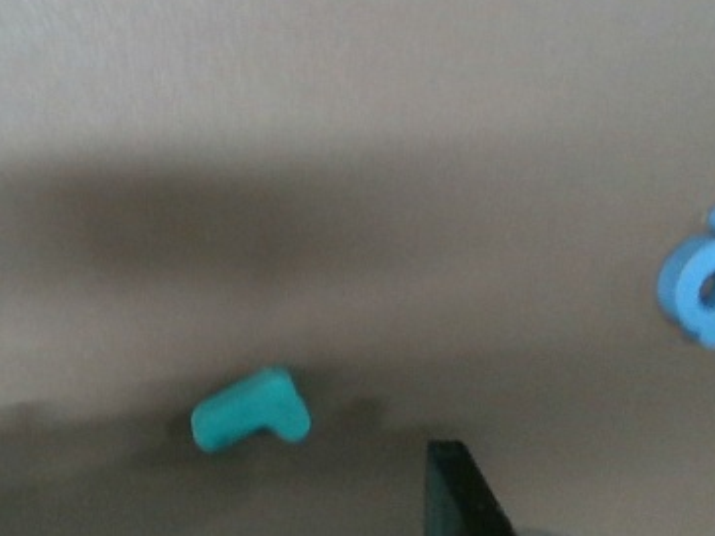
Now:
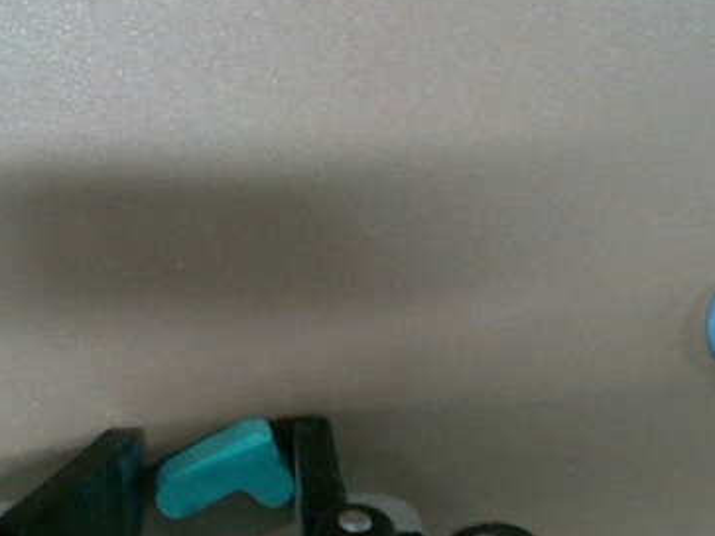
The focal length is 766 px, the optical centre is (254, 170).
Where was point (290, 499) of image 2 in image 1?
[308, 435]
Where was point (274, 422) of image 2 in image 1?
[292, 369]
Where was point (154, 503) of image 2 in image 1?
[192, 439]
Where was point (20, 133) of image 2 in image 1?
[73, 125]
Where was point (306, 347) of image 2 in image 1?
[315, 306]
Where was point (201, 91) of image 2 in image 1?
[226, 89]
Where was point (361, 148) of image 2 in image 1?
[361, 136]
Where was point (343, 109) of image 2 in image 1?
[346, 103]
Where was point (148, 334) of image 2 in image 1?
[182, 295]
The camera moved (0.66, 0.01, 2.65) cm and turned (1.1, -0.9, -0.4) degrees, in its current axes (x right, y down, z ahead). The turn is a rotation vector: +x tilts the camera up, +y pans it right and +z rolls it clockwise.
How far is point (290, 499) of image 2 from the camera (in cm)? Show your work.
Match in image 1: (308, 435)
Lens distortion: small
Corrected for the turn = (308, 435) rotated by (-1.1, 0.9, 0.4) degrees = (319, 452)
Parallax in y = 452 − 499 = -47 px
Pixels from centre = 452 − 170 = 282 px
Depth = (focal length × move down − pixels from centre × move ahead) ÷ parallax = (766 × 0.01 − 282 × 2.65) ÷ (-47) = (7.66 − 747.3) ÷ (-47) = -739.64 ÷ (-47) = 15.7 cm
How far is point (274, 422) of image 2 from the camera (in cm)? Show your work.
Match in image 1: (292, 369)
Lens distortion: small
Corrected for the turn = (292, 369) rotated by (-1.1, 0.9, 0.4) degrees = (303, 385)
Parallax in y = 385 − 422 = -37 px
Pixels from centre = 385 − 170 = 215 px
Depth = (focal length × move down − pixels from centre × move ahead) ÷ parallax = (766 × 0.01 − 215 × 2.65) ÷ (-37) = (7.66 − 569.75) ÷ (-37) = -562.09 ÷ (-37) = 15.2 cm
